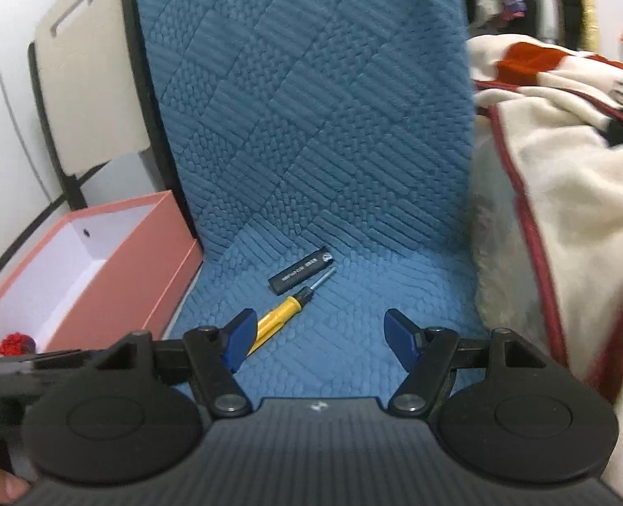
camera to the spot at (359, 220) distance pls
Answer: 375 mm
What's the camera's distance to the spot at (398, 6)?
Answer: 219 mm
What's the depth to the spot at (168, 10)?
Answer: 249 mm
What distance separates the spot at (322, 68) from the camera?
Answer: 278 mm
